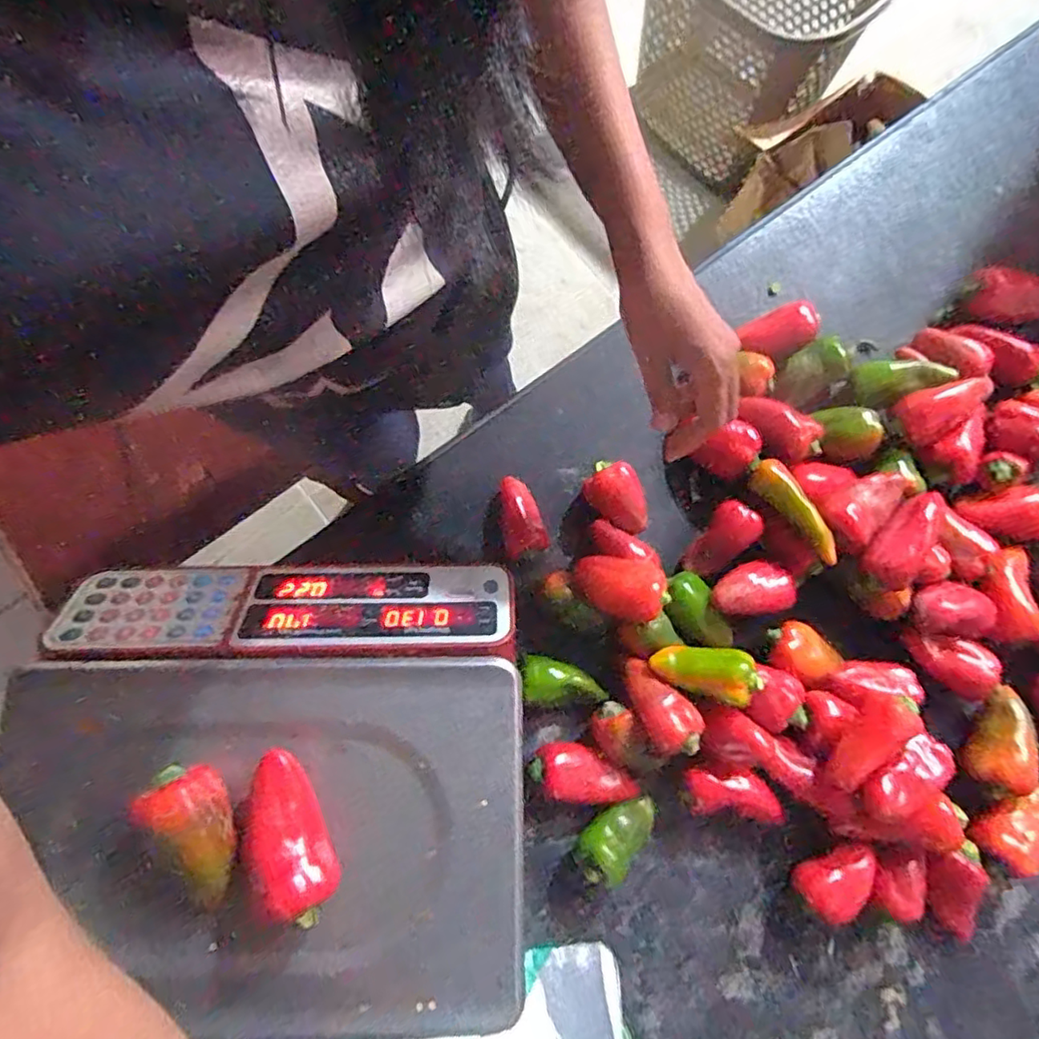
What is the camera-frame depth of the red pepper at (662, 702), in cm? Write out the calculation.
Edges: (634, 657), (690, 756)
Physical size parallel to the image plane ≈ 9.0 cm
Apparent size = √((690 - 634)² + (756 - 657)²) = 114 px
Focal length ≈ 630 px
Depth = focal length · physical size / apparent size = 630 · 9.0 / 114 = 49.7 cm
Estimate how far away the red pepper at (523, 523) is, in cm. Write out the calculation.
Edges: (504, 477), (531, 554)
Physical size parallel to the image plane ≈ 7.3 cm
Apparent size = √((531 - 504)² + (554 - 477)²) = 82 px
Depth = focal length · physical size / apparent size = 630 · 7.3 / 82 = 56.1 cm
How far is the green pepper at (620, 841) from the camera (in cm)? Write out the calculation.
Edges: (645, 796), (590, 883)
Physical size parallel to the image plane ≈ 8.1 cm
Apparent size = √((645 - 590)² + (883 - 796)²) = 103 px
Depth = focal length · physical size / apparent size = 630 · 8.1 / 103 = 49.5 cm
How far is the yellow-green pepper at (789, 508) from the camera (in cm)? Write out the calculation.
Edges: (751, 466), (838, 557)
Physical size parallel to the image plane ≈ 10.6 cm
Apparent size = √((838 - 751)² + (557 - 466)²) = 126 px
Depth = focal length · physical size / apparent size = 630 · 10.6 / 126 = 53.0 cm
